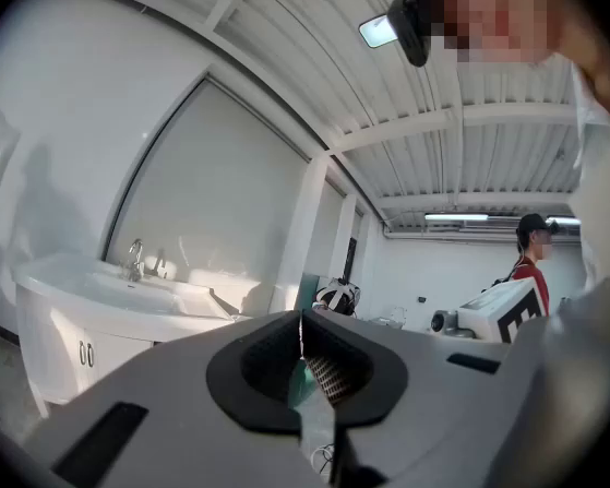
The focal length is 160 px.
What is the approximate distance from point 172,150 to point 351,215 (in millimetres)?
2367

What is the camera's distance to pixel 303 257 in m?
1.786

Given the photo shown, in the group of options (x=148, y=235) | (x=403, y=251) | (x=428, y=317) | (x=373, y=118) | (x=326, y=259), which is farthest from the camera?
(x=403, y=251)

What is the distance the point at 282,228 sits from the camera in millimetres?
1725

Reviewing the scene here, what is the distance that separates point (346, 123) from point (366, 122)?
0.227m

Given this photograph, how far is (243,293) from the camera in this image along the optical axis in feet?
4.645

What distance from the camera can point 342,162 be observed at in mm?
2035

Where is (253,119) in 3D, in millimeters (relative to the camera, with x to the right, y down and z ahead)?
(-501, -1225, 1331)

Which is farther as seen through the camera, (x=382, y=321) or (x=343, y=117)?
(x=382, y=321)

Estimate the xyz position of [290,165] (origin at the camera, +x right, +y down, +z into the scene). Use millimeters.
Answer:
(-160, -901, 1759)

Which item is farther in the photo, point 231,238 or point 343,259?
point 343,259

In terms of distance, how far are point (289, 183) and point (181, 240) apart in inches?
48.25

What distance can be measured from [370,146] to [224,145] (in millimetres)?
1746

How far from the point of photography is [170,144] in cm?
85.0

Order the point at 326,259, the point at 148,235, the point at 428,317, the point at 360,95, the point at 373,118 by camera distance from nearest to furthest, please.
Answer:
the point at 148,235 < the point at 360,95 < the point at 373,118 < the point at 326,259 < the point at 428,317

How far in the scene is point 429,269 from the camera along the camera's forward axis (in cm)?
331.3

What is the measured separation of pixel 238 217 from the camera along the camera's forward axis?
52.72 inches

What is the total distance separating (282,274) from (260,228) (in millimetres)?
534

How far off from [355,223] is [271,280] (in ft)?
6.712

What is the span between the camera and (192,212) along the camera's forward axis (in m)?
1.047

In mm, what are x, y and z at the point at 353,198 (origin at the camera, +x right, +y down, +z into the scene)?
(792, -751, 2587)

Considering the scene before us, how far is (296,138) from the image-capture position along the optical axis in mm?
1649
